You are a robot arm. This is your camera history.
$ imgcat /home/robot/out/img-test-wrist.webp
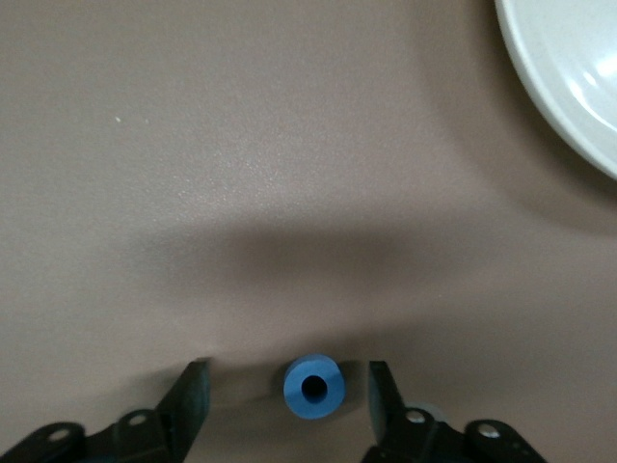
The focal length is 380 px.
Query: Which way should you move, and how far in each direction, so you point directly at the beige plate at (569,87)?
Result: right by 11.6 cm, then up by 12.4 cm
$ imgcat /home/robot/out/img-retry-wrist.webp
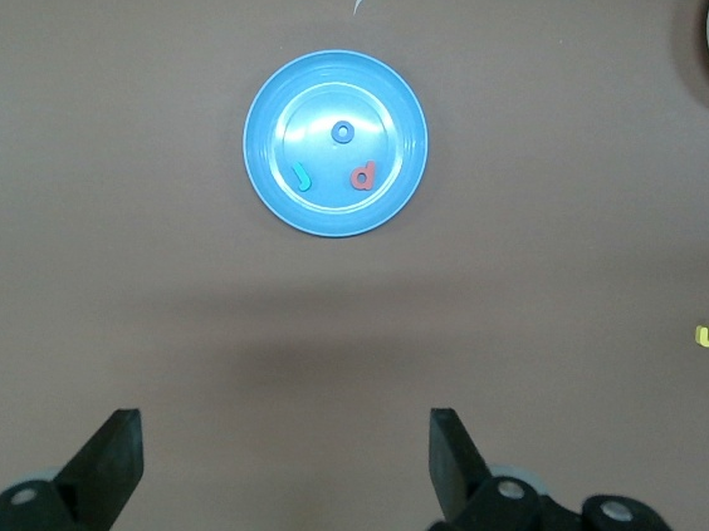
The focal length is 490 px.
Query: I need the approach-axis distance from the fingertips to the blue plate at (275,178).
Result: 38.3 cm
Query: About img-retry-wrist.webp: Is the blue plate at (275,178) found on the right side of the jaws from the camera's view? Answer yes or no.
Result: no
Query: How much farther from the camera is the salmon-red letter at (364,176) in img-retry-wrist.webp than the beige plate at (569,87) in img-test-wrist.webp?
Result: 38.9 cm
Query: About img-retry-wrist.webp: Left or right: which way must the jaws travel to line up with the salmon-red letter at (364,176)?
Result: right
